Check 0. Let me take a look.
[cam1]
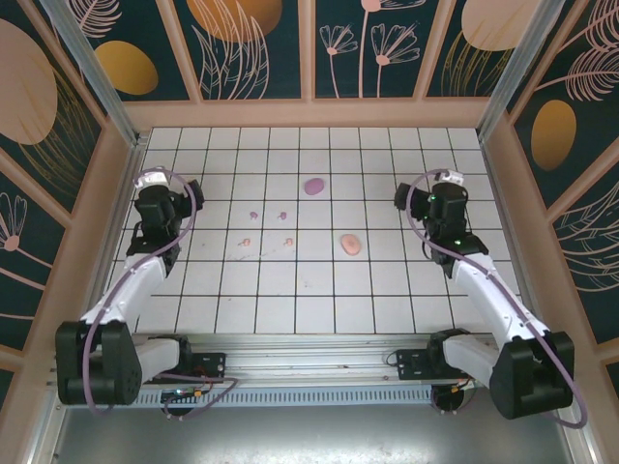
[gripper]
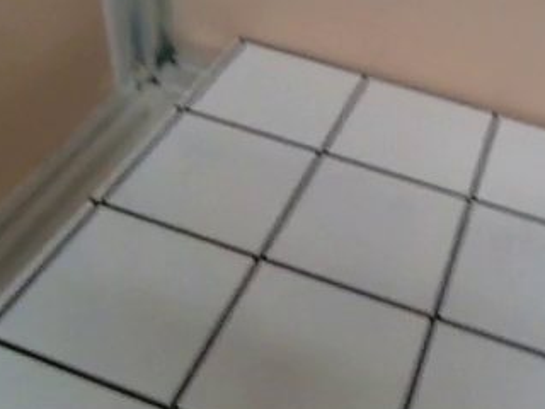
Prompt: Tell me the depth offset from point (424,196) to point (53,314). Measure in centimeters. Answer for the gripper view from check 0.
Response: -7.2 centimetres

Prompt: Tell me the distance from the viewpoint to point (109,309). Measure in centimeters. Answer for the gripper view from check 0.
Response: 34.3 centimetres

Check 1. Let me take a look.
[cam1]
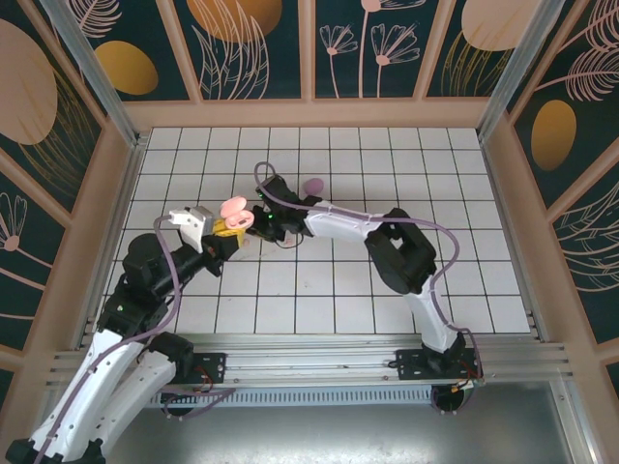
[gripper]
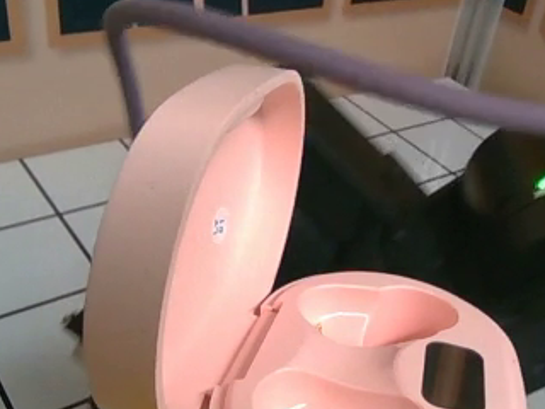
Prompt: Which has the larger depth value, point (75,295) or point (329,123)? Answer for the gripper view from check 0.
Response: point (329,123)

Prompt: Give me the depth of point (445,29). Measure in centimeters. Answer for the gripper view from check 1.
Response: 94.9 centimetres

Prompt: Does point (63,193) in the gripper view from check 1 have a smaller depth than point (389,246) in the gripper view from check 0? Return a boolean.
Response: false

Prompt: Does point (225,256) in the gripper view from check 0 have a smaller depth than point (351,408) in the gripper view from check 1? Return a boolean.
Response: false

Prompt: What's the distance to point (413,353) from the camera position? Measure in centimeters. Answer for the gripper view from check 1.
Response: 9.1 centimetres

